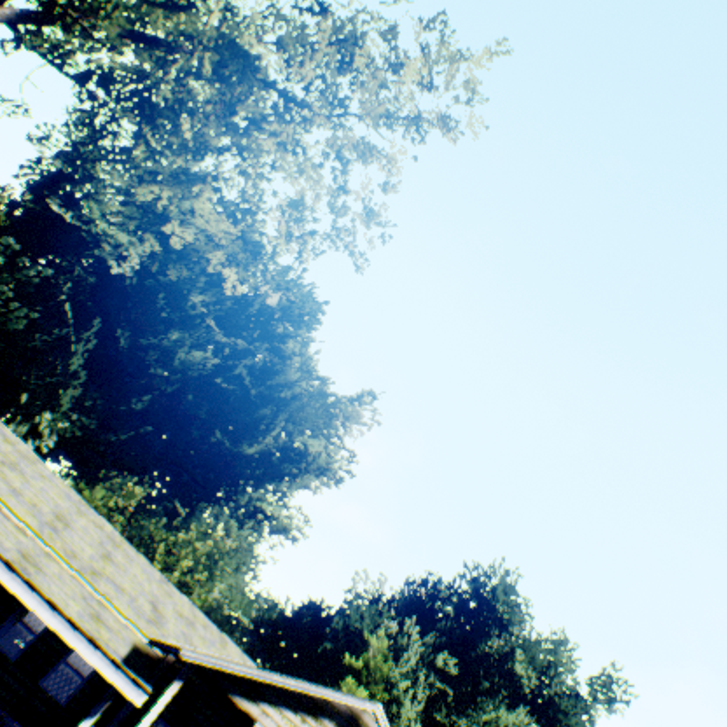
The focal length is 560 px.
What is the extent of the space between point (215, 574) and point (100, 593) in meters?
66.5

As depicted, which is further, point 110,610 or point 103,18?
point 110,610

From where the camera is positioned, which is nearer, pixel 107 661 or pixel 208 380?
pixel 107 661

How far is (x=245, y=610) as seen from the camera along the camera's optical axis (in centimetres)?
8084

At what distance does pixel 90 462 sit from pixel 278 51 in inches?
1817

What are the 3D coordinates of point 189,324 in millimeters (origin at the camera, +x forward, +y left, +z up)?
(49105, 14312, 3625)

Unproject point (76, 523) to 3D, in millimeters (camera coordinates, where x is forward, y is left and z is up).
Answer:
(22125, 10126, -5567)

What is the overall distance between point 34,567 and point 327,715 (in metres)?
9.01

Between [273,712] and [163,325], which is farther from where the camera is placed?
[163,325]

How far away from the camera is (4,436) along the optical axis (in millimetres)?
23477

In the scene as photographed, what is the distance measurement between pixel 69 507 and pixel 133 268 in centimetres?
2559

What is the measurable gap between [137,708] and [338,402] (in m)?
32.5

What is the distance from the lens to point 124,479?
67.1 m

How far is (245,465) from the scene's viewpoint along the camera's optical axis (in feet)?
175

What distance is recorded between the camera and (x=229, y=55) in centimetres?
1172

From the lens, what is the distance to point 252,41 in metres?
11.7

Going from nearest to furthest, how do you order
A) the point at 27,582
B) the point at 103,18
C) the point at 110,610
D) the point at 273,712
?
1. the point at 103,18
2. the point at 27,582
3. the point at 273,712
4. the point at 110,610

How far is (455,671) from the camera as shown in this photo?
48283 mm

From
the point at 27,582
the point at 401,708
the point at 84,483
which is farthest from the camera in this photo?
the point at 84,483

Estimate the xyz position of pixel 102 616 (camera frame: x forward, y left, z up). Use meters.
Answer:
(17.94, 7.37, -7.14)

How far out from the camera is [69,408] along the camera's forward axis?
4484 centimetres

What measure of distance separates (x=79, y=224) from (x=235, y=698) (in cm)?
3486

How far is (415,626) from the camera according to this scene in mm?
53024
